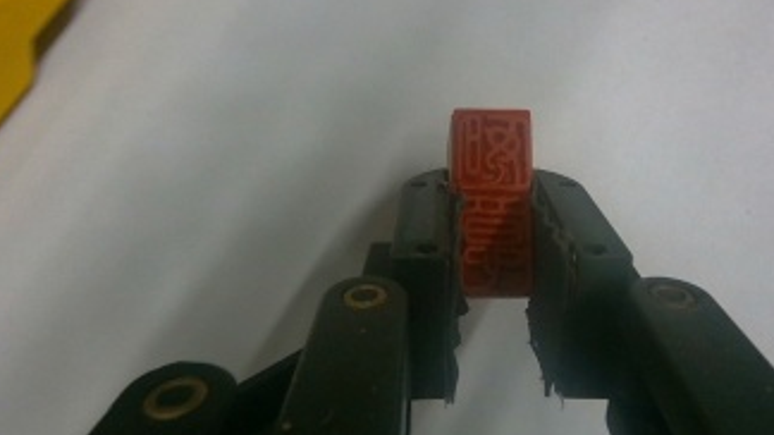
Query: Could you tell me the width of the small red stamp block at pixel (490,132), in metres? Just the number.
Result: 0.013
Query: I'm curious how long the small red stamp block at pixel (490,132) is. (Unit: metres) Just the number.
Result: 0.036
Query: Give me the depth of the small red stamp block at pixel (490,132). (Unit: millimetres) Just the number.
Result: 102
